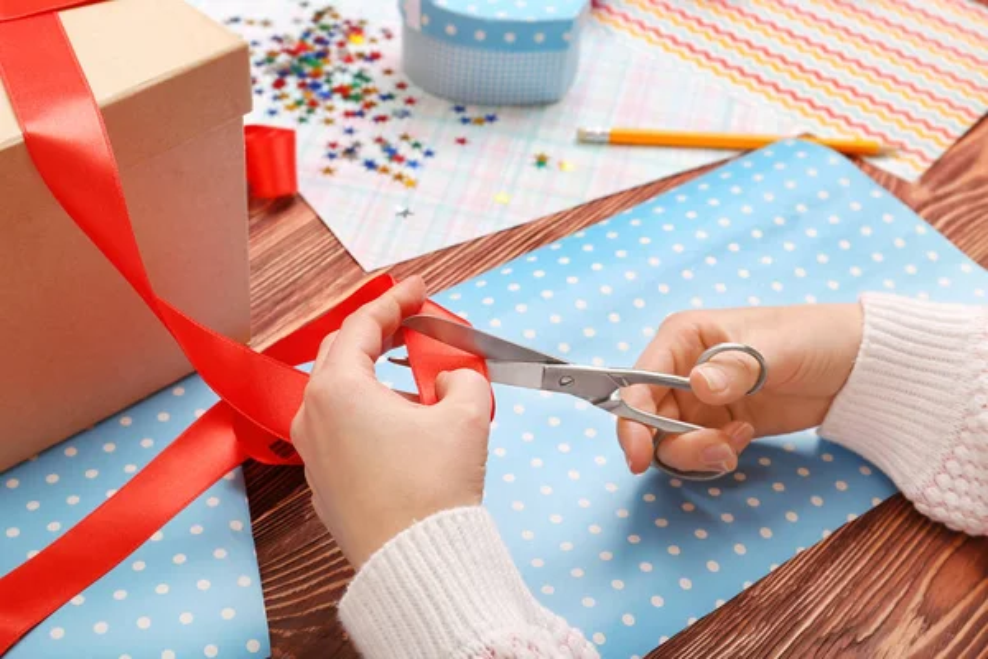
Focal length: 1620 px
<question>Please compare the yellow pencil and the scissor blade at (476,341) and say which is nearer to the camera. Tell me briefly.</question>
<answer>The scissor blade is the nearer one.</answer>
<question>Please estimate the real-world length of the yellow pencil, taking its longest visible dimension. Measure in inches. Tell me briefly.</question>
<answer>Approximately 7.3 in.</answer>
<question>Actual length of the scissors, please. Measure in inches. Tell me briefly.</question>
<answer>Estimated 6.0 in.</answer>
